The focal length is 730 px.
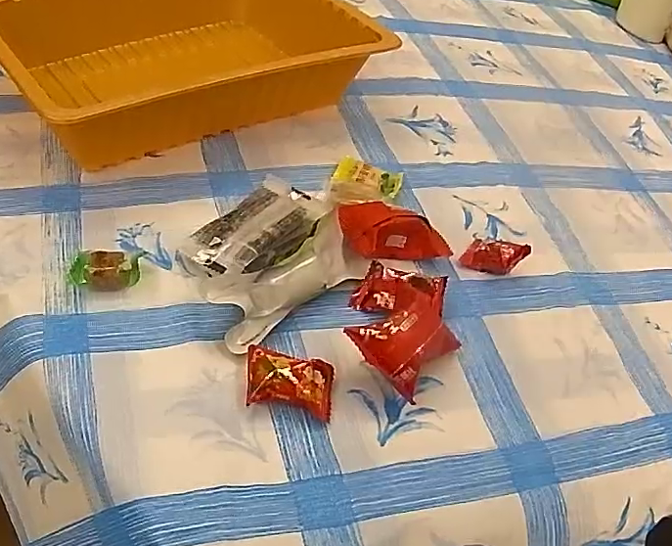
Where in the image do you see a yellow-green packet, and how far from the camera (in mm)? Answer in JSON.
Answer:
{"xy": [366, 179], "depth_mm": 492}

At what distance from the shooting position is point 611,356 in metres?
0.435

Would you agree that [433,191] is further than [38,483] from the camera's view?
Yes

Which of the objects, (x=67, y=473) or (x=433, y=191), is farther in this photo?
(x=433, y=191)

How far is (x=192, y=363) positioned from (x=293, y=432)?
0.213 feet

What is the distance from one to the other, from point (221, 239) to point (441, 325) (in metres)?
0.132

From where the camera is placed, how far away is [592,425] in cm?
39.3

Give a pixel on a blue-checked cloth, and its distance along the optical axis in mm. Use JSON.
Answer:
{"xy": [572, 341], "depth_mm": 437}

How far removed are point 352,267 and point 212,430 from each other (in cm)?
14.2

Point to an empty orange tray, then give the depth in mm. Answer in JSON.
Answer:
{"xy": [183, 47], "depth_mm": 601}

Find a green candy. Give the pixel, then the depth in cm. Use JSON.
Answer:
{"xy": [106, 264], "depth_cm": 39.6}

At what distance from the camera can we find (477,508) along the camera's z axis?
1.122 feet

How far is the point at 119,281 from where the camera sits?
0.394m

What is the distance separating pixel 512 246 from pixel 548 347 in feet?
0.228

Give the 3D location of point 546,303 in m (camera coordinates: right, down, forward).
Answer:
(0.135, 0.017, 0.456)

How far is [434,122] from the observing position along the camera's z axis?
0.581 metres

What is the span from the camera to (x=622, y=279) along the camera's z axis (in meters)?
0.491

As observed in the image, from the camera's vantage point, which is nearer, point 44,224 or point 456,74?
point 44,224

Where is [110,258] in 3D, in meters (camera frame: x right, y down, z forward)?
(-0.127, -0.010, 0.398)

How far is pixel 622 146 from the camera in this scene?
0.623 m

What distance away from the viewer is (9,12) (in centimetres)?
51.7
